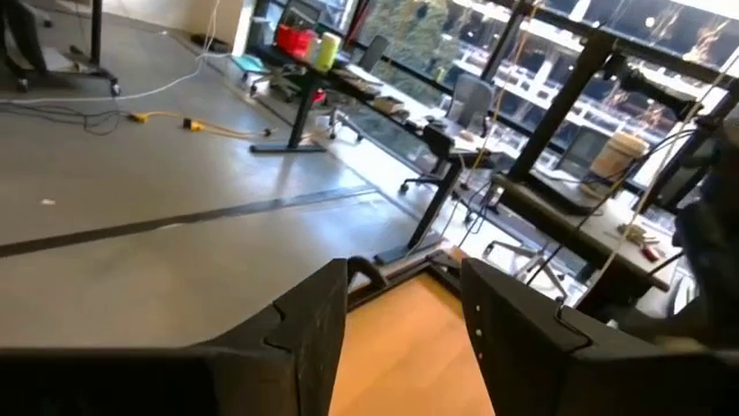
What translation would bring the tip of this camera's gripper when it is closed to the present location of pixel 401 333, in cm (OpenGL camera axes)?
(3.3, -16.6, -45.9)

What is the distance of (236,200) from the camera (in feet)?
7.71

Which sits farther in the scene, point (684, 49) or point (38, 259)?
point (684, 49)

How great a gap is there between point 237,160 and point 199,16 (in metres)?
3.13

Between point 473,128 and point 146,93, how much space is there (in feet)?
9.33

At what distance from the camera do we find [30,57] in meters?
2.50

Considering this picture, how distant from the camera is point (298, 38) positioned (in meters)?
2.70

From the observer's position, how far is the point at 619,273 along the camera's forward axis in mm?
812

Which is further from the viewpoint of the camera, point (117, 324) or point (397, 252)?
point (397, 252)

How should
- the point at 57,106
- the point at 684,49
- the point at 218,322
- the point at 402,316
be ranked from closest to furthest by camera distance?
the point at 402,316 < the point at 218,322 < the point at 57,106 < the point at 684,49

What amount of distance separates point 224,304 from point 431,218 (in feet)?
4.80

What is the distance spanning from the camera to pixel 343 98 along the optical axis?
163.17 inches

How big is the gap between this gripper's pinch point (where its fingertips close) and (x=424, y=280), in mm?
625

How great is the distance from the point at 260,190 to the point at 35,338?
1.53 meters

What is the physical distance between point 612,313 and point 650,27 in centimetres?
300.5

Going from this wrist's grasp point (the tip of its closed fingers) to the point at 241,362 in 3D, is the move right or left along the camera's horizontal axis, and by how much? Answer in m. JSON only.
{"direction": "left", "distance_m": 0.023}

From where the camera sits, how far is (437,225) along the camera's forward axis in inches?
126.43

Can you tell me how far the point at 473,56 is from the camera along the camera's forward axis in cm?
349.0

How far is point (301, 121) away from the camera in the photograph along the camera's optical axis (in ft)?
10.84

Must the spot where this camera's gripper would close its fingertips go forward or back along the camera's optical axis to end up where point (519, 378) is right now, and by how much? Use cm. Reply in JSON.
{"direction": "back", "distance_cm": 3.6}

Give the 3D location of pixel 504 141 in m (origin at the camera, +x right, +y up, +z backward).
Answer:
(1.197, 0.640, -3.396)

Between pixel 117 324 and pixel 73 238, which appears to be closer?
pixel 117 324

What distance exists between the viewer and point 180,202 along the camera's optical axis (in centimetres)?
210.0

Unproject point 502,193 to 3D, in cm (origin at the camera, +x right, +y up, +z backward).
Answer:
(35.7, 5.0, -102.3)

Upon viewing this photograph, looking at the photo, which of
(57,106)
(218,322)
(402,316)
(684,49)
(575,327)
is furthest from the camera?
(684,49)

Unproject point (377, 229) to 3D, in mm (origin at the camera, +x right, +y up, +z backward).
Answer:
(32, -129, -2752)

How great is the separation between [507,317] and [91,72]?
145.27 inches
